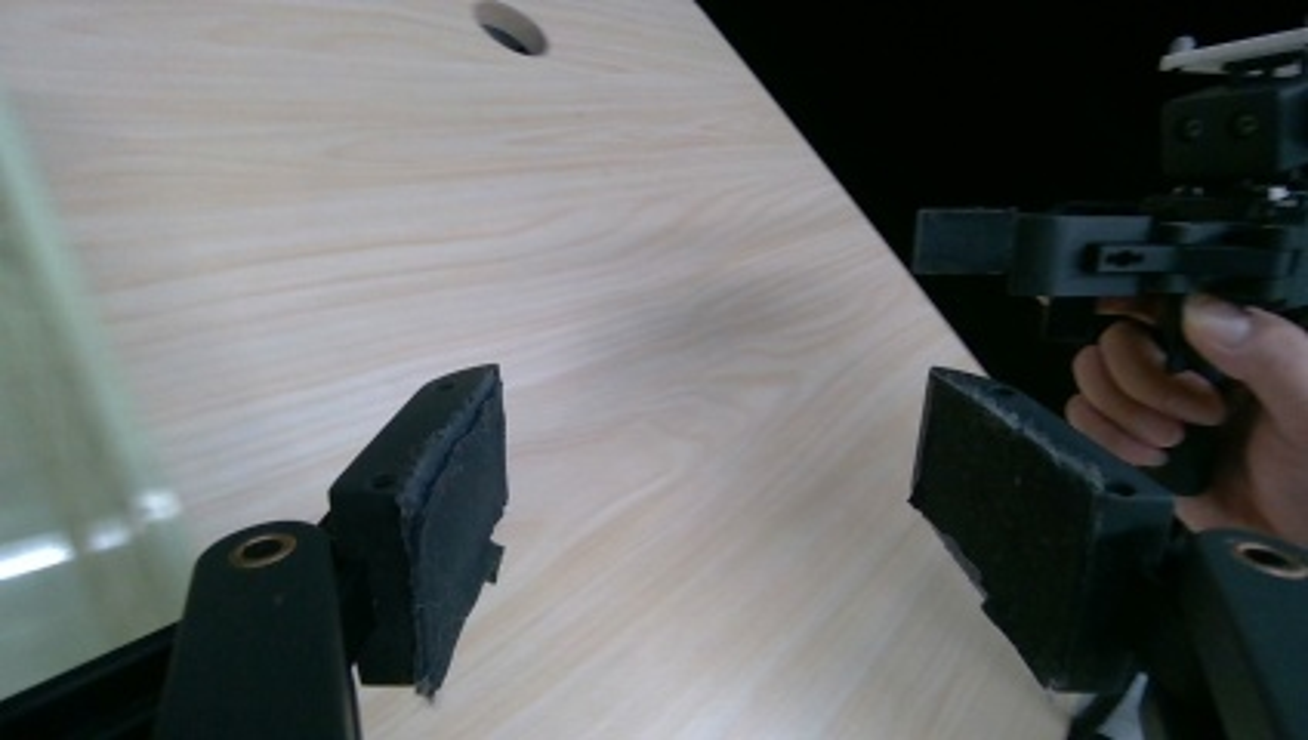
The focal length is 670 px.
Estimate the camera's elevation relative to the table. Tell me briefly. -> It's 0.223 meters up.
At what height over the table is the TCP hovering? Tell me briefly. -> The drop is 0.147 meters.
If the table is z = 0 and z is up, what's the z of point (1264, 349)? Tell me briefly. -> Its height is 0.185 meters.
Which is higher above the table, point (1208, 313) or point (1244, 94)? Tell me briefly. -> It's point (1244, 94).
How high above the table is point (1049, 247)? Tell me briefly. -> It's 0.170 meters up.
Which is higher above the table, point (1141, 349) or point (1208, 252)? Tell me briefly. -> It's point (1208, 252).
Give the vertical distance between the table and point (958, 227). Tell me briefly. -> It's 0.142 meters up.
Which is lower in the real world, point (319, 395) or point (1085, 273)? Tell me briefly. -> Point (319, 395) is lower.
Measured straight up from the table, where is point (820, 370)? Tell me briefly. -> Its height is 0.000 meters.
